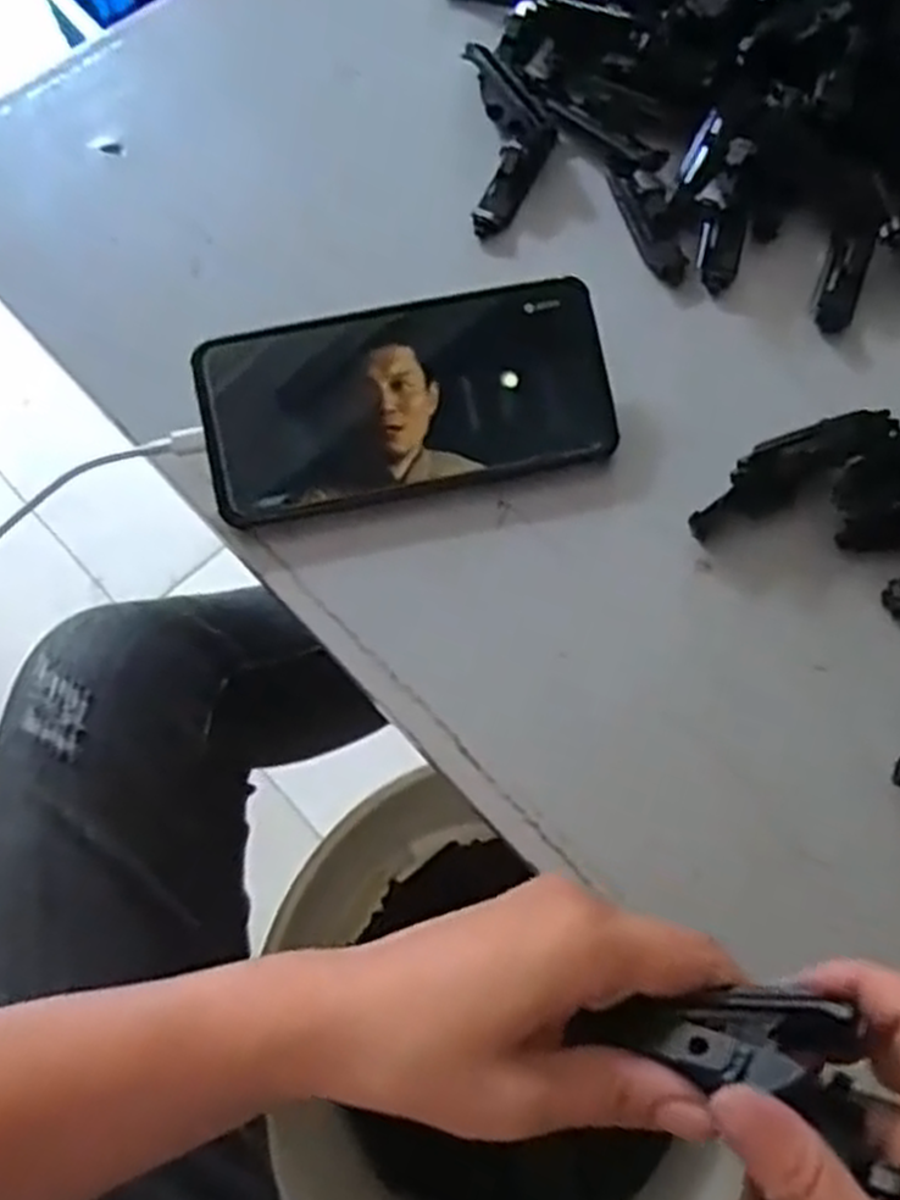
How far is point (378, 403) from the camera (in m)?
0.40
